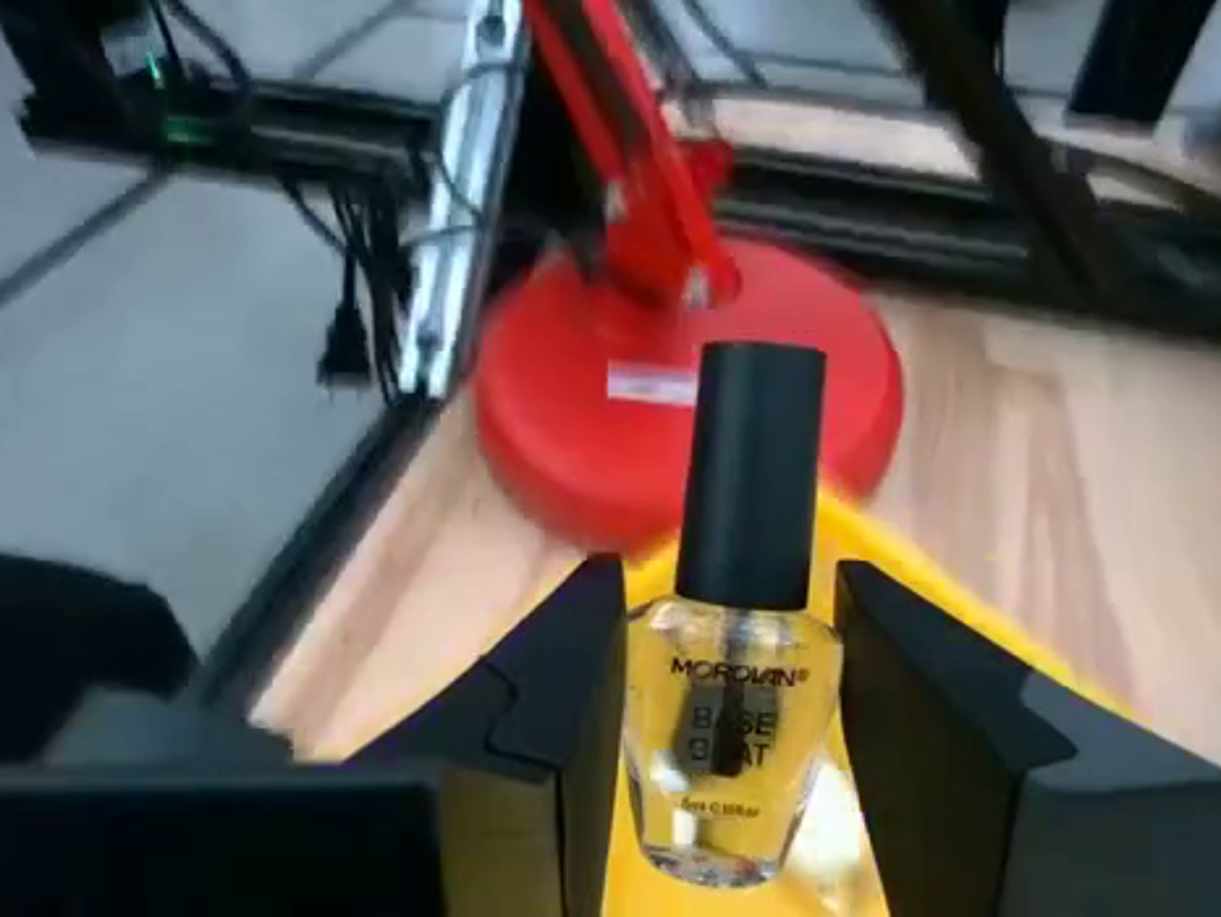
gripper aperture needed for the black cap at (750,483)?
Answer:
13 millimetres
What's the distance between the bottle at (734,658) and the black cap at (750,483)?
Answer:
18 millimetres
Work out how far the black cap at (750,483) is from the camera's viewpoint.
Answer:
88 millimetres
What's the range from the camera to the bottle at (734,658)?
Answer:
82 millimetres
